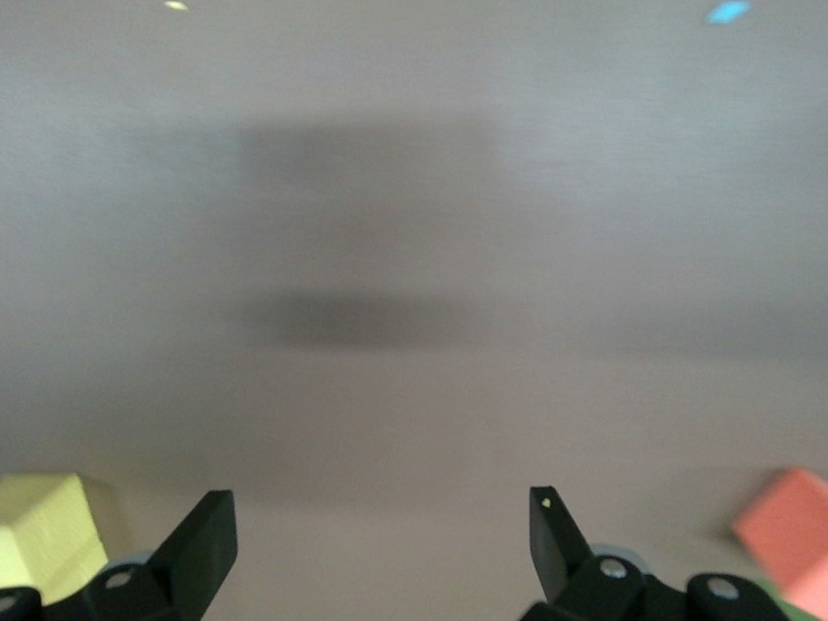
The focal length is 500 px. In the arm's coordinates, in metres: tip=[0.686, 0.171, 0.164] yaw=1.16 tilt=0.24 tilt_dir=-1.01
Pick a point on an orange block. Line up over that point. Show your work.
Orange block: pixel (783, 529)
Spot straight below the gripper: (431, 329)
Offset right in the picture ~ 0.217 m
Offset up in the picture ~ -0.114 m
Picture right, in the arm's axes = (cos(yaw), sin(yaw)) = (cos(1.16), sin(1.16)) = (0.399, 0.917)
Picture up, in the arm's axes = (-sin(yaw), cos(yaw)) = (-0.917, 0.399)
Move = offset right * picture right + offset up * picture up = 0.217 * (0.399, 0.917) + (-0.114) * (-0.917, 0.399) = (0.191, 0.154) m
New position = tip + move = (0.686, 0.171) + (0.191, 0.154) = (0.877, 0.325) m
Length of the move = sqrt(0.191**2 + 0.154**2) = 0.245 m
Lined up already (within 0.02 m)? 0.245 >= 0.02, so no
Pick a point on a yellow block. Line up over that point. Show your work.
Yellow block: pixel (53, 553)
Spot straight below the gripper: (431, 329)
Offset right in the picture ~ -0.268 m
Offset up in the picture ~ -0.165 m
Picture right, in the arm's axes = (cos(yaw), sin(yaw)) = (cos(1.16), sin(1.16)) = (0.399, 0.917)
Picture up, in the arm's axes = (-sin(yaw), cos(yaw)) = (-0.917, 0.399)
Move = offset right * picture right + offset up * picture up = -0.268 * (0.399, 0.917) + (-0.165) * (-0.917, 0.399) = (0.044, -0.312) m
New position = tip + move = (0.686, 0.171) + (0.044, -0.312) = (0.730, -0.141) m
Length of the move = sqrt(0.044**2 + (-0.312)**2) = 0.315 m
Lined up already (within 0.02 m)? 0.315 >= 0.02, so no
